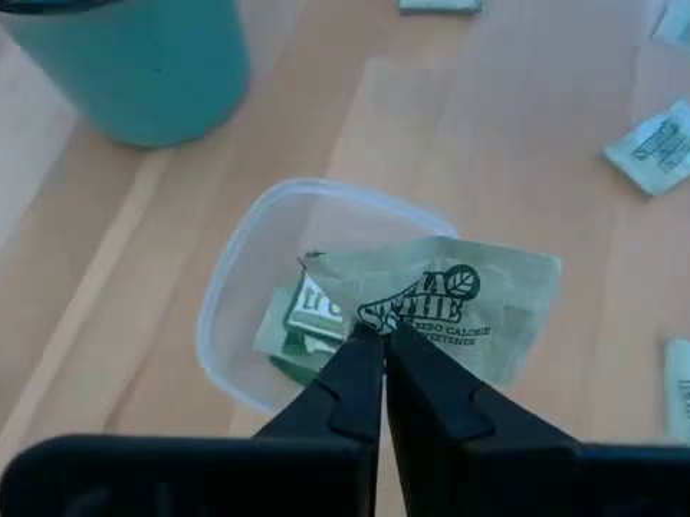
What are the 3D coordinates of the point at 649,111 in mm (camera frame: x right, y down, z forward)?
(157, -76, 247)

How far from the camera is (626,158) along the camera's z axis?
0.234 metres

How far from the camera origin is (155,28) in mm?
174

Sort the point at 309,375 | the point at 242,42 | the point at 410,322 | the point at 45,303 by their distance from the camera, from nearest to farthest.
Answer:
1. the point at 410,322
2. the point at 309,375
3. the point at 45,303
4. the point at 242,42

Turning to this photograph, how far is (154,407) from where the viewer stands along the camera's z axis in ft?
0.636

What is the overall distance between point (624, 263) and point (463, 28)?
0.156 meters

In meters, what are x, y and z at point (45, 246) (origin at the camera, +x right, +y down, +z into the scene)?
(-0.147, -0.006, 0.221)

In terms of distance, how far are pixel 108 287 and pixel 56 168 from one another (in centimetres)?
7.7

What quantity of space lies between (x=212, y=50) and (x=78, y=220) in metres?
0.106

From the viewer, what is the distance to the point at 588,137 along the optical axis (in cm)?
24.1

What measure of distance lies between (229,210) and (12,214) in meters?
0.112

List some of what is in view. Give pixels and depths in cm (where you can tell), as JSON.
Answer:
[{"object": "small clear square plastic tub", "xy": [236, 310]}, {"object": "pale green paper sweetener packet", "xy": [456, 305], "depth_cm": 11.1}]

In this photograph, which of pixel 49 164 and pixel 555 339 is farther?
pixel 49 164

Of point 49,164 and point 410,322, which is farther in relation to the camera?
point 49,164

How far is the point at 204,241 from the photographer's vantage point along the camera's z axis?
221 mm

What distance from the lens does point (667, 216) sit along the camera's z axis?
0.225 m

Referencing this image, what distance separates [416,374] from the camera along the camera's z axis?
7.8 cm

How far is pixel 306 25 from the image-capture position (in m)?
0.271
